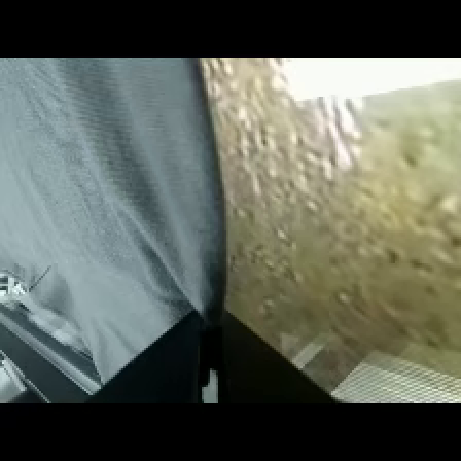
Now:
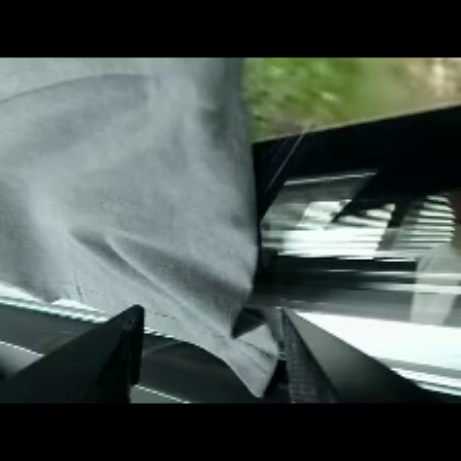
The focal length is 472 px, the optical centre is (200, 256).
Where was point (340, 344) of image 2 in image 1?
on the gripper
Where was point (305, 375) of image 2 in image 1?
on the gripper
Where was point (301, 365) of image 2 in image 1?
on the gripper
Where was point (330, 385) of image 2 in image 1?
on the gripper
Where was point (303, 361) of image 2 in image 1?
on the gripper
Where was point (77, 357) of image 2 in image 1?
on the gripper
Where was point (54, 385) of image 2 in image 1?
on the gripper
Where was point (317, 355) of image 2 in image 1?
on the gripper
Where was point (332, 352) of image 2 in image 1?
on the gripper
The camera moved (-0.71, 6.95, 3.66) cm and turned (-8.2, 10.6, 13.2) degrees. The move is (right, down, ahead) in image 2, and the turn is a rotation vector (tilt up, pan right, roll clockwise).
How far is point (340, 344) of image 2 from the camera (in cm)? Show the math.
In image 1: it moves with the camera, so can't triangulate
Depth ≈ 15.9 cm
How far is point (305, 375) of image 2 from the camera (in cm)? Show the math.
In image 1: it moves with the camera, so can't triangulate
Depth ≈ 16.4 cm
